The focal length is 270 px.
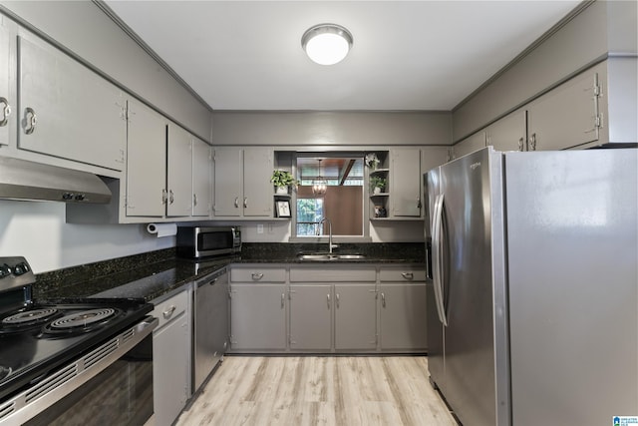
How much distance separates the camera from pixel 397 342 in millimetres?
2637

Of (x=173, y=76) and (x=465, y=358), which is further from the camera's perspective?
(x=173, y=76)

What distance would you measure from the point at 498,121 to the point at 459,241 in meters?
1.23

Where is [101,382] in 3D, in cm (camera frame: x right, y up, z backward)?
(-88, -69, -108)

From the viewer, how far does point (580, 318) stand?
4.39ft

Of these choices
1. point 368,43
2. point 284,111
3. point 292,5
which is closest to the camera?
point 292,5

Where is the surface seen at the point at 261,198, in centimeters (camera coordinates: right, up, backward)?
(-65, 17, -300)

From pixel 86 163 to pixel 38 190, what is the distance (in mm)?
359

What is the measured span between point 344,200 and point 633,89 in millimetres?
2356

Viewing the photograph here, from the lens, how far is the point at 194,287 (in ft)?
6.49

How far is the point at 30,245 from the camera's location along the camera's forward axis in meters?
1.43

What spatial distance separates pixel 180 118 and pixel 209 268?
132cm

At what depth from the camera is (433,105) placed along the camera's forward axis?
2803 mm

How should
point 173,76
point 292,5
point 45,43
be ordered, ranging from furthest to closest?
1. point 173,76
2. point 292,5
3. point 45,43

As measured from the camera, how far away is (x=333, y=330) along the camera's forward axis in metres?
2.64

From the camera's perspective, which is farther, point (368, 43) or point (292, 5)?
point (368, 43)

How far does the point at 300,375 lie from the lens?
2336 mm

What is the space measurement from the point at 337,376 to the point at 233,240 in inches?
66.1

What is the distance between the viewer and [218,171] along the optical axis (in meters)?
3.01

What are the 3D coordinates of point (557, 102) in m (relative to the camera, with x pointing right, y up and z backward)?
(1.46, 0.68, -1.63)

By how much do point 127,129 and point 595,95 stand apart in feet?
8.85

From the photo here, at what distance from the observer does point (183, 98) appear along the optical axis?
2.35 metres
